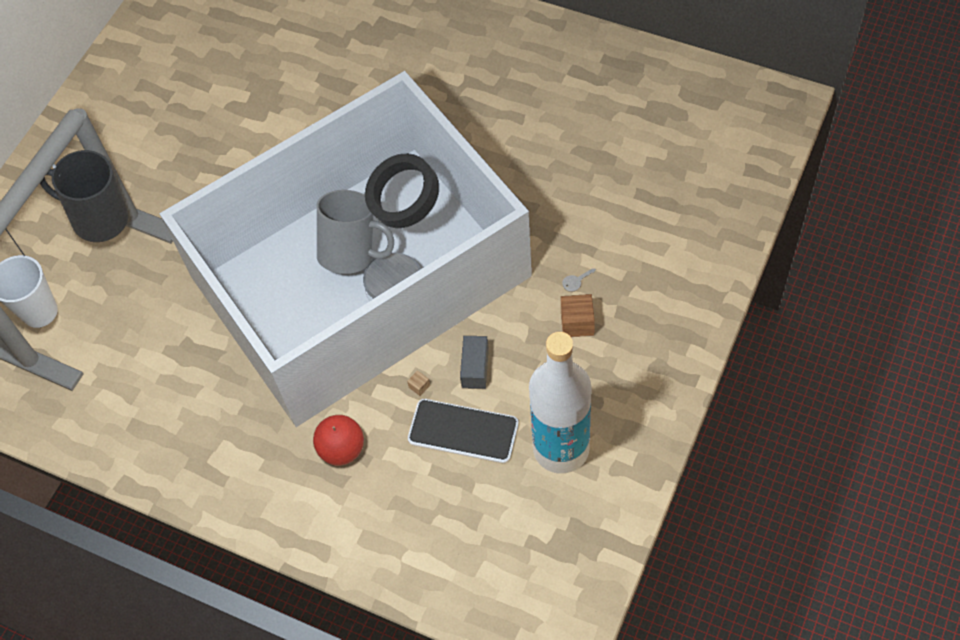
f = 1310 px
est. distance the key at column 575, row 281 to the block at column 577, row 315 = 0.1m
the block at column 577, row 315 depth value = 1.8m
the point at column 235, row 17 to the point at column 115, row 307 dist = 0.6m
